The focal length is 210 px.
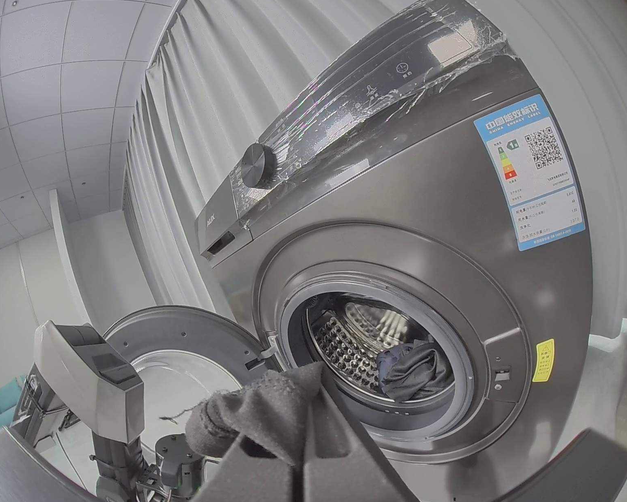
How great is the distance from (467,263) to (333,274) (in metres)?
0.15

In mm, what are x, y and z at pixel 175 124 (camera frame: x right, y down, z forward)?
(-1004, -969, 1258)

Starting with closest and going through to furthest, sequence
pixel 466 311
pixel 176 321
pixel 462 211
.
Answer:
pixel 462 211 < pixel 466 311 < pixel 176 321

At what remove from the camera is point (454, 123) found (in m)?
0.14

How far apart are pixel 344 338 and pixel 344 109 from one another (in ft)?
1.92

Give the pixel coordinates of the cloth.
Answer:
[267,409]

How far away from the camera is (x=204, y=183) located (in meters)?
1.20

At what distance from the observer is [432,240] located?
185 mm

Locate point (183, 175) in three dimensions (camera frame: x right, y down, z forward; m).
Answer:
(-0.888, -0.541, 1.261)

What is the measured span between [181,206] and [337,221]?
62.01 inches

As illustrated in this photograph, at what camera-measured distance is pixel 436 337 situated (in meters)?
0.20

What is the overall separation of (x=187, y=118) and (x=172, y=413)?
164.5cm

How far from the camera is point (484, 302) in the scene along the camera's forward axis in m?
0.17

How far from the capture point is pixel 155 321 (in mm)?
324

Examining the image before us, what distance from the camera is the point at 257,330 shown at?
420 millimetres

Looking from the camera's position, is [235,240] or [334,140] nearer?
[334,140]

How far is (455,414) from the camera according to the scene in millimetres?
206

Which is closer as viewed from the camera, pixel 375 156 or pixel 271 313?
pixel 375 156
